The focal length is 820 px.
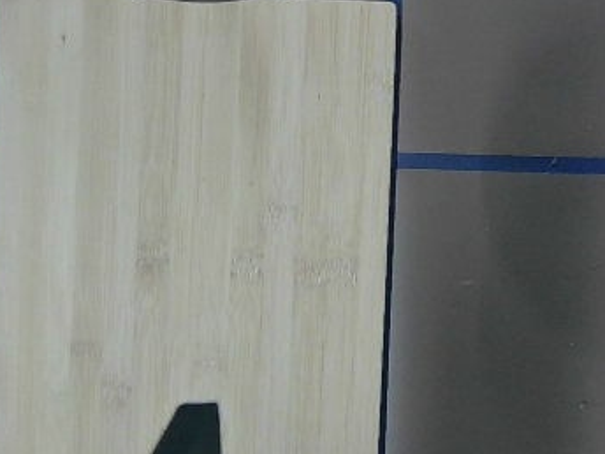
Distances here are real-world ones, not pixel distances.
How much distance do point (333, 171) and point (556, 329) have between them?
17.0 cm

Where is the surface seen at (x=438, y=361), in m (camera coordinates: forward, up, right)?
(0.512, -0.084, 0.085)

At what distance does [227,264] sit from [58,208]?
0.359 ft

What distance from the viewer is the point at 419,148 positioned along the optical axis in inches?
19.61

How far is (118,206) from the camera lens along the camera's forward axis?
1.676 ft

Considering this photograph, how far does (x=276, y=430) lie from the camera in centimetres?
51.5

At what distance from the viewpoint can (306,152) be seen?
494 millimetres

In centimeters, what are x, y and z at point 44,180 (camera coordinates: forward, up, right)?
(51.5, 2.9, -15.7)

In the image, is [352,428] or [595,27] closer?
[595,27]

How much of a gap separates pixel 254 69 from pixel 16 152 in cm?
15.5

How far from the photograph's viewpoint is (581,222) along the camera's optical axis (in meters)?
0.493

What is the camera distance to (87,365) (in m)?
0.525

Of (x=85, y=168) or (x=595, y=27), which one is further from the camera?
(x=85, y=168)

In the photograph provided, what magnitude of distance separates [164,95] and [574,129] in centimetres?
25.2

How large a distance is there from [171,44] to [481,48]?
18.8cm

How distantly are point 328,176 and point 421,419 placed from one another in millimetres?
164

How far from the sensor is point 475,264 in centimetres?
50.3

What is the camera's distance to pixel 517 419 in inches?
20.11

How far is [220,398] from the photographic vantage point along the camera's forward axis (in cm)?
51.7

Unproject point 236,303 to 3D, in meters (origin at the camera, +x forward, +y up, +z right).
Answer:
(0.509, -0.046, -0.040)
